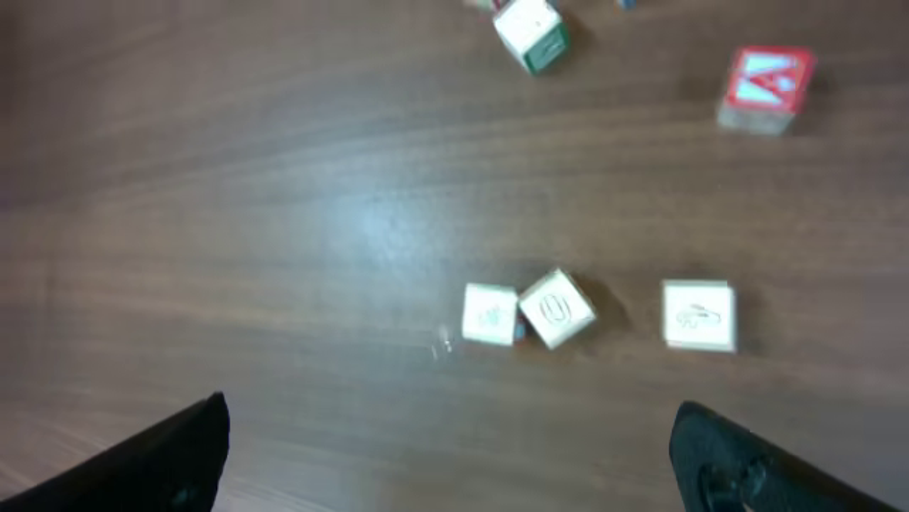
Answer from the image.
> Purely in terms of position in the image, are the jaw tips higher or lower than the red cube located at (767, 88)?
lower
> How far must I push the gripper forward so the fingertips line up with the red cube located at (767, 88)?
roughly 15.9 cm
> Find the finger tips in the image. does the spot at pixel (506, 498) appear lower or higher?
lower
